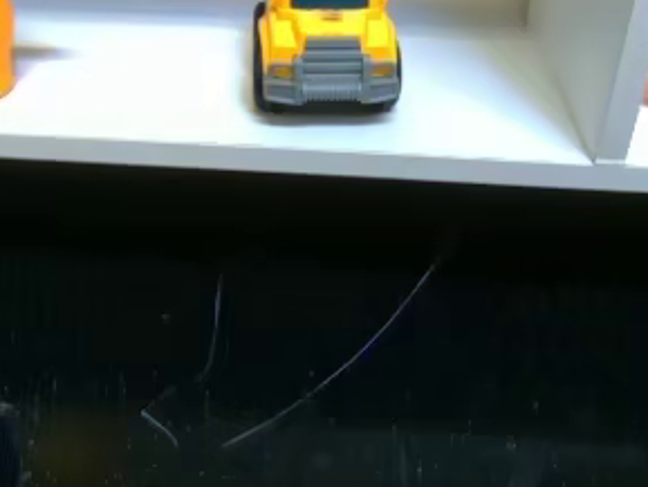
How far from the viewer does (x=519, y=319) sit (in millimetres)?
345

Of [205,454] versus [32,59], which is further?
[32,59]

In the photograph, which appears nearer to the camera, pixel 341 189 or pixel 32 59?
pixel 32 59

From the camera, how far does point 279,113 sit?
0.321 metres

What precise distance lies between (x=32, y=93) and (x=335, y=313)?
17.4 cm

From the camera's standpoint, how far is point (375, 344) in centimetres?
32.9

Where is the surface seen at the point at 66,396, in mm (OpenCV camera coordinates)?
(-107, 63, 301)

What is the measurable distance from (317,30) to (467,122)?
79 millimetres

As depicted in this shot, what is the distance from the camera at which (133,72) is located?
0.354 meters

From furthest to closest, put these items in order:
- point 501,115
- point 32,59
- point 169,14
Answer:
point 169,14, point 32,59, point 501,115

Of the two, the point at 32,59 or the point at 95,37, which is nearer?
the point at 32,59

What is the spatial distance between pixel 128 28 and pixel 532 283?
259 mm

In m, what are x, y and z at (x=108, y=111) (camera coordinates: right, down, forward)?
(-0.095, -0.058, 0.320)

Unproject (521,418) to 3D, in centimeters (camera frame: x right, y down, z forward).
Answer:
(8.0, 7.1, 29.4)

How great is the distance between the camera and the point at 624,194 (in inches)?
17.01

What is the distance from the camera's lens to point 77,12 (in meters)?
0.428

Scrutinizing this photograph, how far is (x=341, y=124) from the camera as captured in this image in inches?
12.38

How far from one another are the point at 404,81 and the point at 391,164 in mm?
72

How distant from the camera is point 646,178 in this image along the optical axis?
0.291 meters

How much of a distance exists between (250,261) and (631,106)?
0.197 meters

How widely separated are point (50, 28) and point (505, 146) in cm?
26.5

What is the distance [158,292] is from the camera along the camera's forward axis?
1.171 feet

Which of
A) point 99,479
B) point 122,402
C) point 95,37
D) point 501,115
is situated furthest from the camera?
point 95,37
